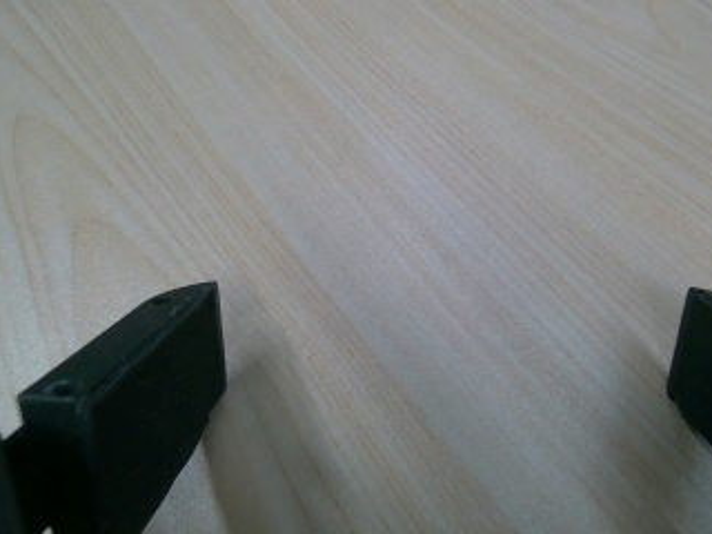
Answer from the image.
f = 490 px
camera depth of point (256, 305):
10.8 cm.
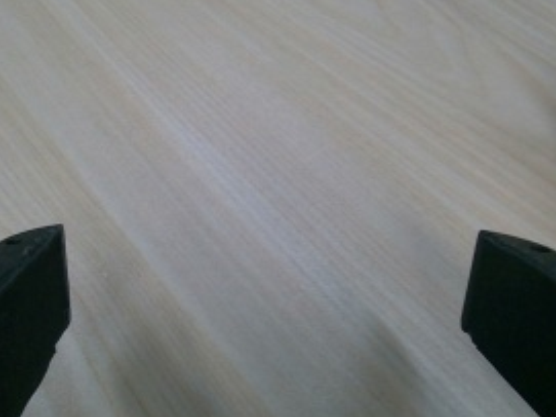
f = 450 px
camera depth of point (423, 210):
14.1 cm.
